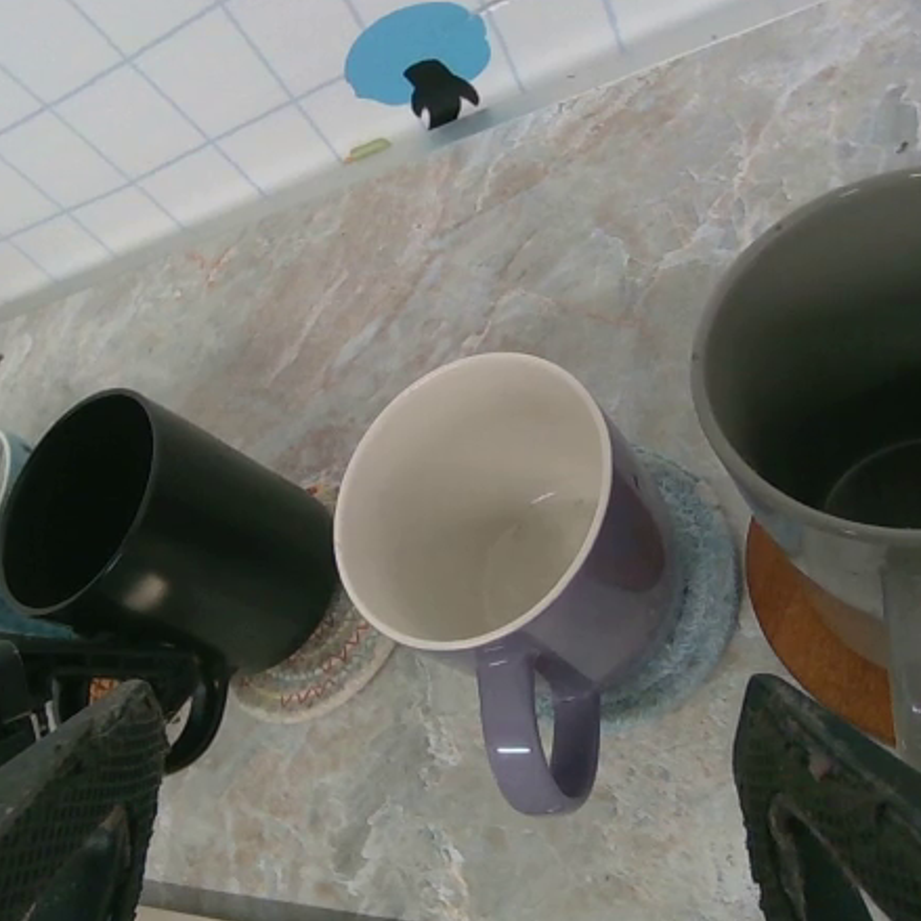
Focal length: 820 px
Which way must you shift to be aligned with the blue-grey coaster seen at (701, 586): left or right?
right

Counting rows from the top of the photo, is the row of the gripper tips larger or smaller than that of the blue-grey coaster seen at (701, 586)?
larger

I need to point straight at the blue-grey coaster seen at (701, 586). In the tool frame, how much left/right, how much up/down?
right: 8.3 cm; down: 9.1 cm

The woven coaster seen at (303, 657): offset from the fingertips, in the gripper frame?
left: 5.7 cm; down: 16.0 cm; forward: 18.9 cm

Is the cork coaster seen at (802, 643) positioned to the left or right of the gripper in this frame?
right

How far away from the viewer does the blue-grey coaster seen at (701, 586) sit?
26.5 cm

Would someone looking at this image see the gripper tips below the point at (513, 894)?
no

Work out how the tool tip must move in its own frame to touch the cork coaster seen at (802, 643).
right: 10.4 cm; down: 8.9 cm; forward: 11.7 cm

